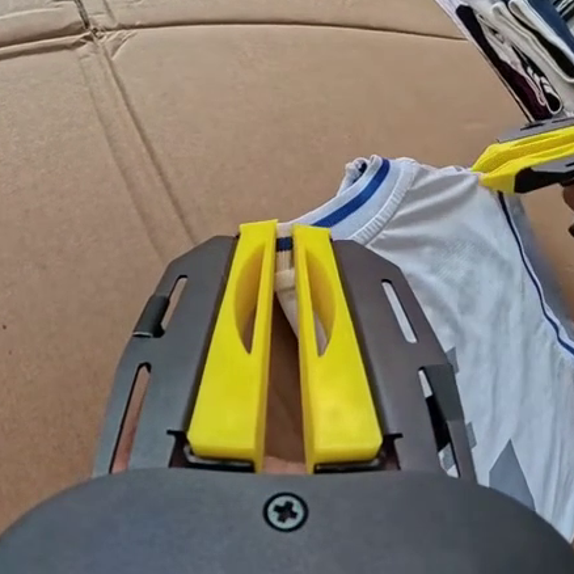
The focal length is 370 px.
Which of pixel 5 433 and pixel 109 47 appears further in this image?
pixel 109 47

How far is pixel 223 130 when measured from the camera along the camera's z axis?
28.7 centimetres

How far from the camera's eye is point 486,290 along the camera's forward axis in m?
0.381

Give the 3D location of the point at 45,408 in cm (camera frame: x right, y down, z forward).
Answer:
(-13.8, 7.5, 18.3)

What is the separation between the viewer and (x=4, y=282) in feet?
0.607

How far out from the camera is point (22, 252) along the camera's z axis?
194 millimetres

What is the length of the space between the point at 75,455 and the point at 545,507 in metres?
0.524

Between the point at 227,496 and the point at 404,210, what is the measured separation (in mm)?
304

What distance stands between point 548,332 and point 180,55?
546 mm

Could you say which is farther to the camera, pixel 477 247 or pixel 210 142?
pixel 477 247

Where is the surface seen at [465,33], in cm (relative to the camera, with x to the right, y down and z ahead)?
(50.2, -66.6, 77.8)

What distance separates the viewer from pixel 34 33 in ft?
0.713

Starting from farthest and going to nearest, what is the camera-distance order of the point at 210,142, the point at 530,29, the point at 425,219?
the point at 530,29 → the point at 425,219 → the point at 210,142

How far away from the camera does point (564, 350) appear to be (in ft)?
1.419

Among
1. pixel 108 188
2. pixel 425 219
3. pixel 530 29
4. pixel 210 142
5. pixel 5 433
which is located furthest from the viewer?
pixel 530 29

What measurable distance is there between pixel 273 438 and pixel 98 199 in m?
0.197

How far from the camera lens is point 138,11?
10.82 inches

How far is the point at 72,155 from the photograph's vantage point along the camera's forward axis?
221 millimetres

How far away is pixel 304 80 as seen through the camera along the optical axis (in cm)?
35.8

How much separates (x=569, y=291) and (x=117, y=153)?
71.4cm

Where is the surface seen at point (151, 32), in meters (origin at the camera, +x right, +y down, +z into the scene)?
(-0.129, -0.235, 0.276)

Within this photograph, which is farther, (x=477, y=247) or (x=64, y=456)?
(x=477, y=247)

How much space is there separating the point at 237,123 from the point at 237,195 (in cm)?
7.3
